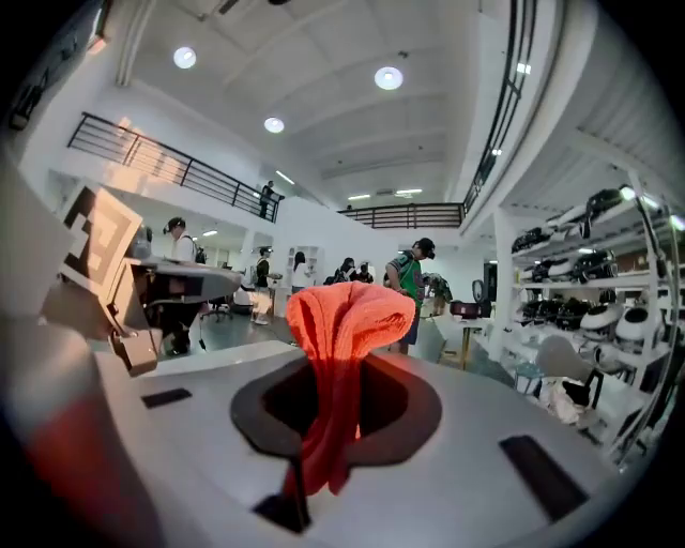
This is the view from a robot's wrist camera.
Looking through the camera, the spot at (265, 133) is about 4.0 m away.
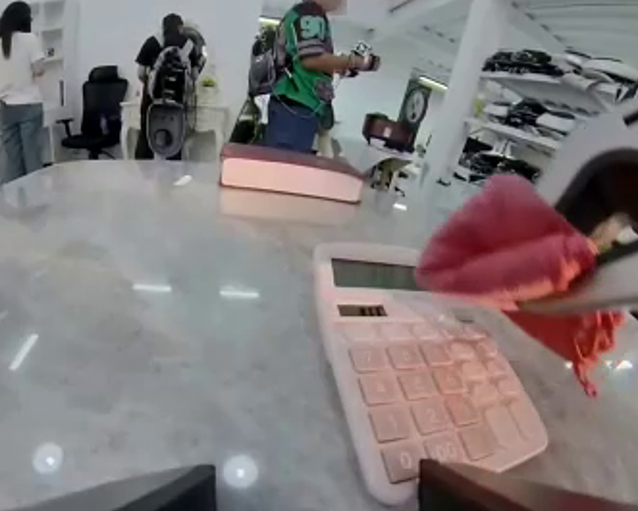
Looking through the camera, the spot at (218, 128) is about 2.7 m away.
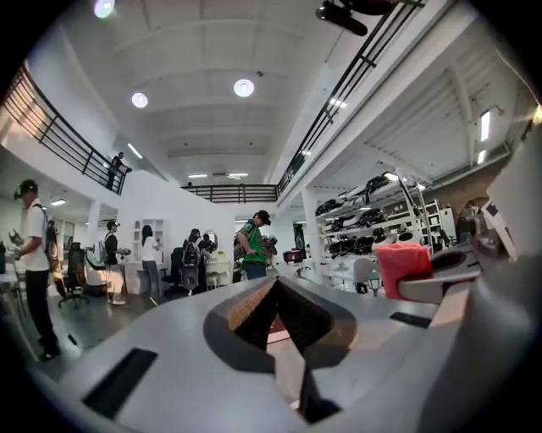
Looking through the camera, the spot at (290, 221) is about 6.0 m away.
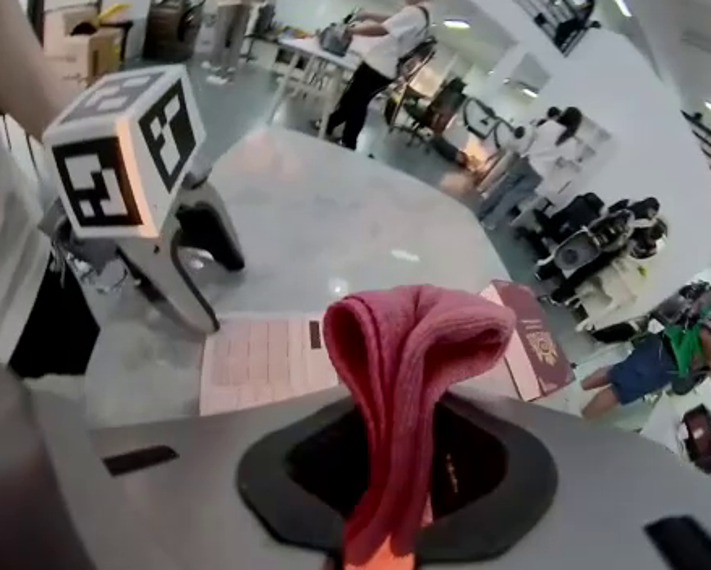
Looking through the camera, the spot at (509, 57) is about 2.4 m away.
